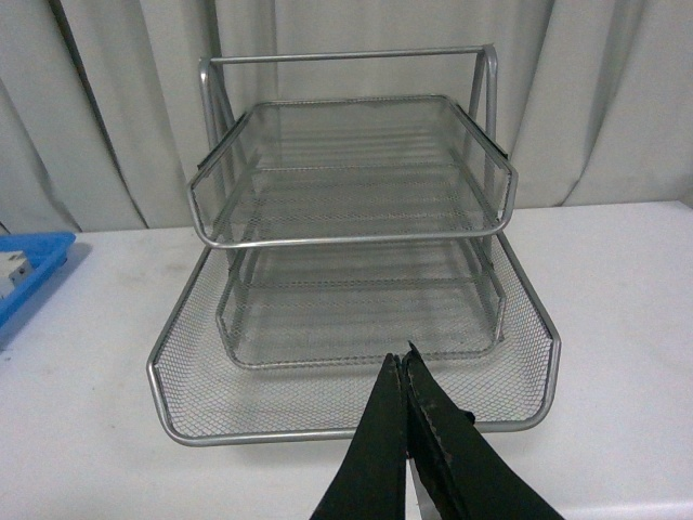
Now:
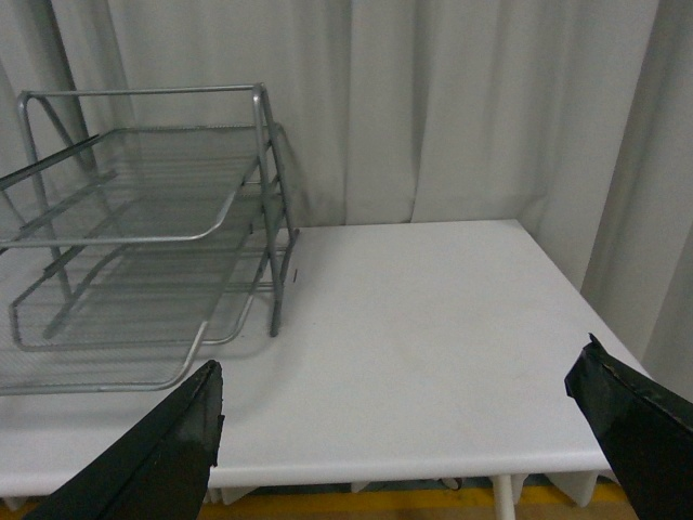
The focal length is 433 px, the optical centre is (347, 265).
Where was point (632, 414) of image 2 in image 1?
on the gripper
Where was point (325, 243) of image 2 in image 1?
hidden
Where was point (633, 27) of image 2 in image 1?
out of view
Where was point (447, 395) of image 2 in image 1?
hidden
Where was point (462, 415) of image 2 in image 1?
hidden
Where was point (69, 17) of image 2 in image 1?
out of view
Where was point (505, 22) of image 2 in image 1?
out of view
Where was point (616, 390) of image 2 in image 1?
on the gripper
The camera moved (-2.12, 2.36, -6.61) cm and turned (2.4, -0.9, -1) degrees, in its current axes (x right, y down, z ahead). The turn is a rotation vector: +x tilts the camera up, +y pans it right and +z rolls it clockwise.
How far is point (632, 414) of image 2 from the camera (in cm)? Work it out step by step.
In image 1: it moves with the camera, so can't triangulate
Depth by eye ≈ 8.1 cm
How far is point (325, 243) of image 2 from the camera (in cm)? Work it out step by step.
In image 1: hidden, so can't triangulate
Depth by eye ≈ 72.1 cm
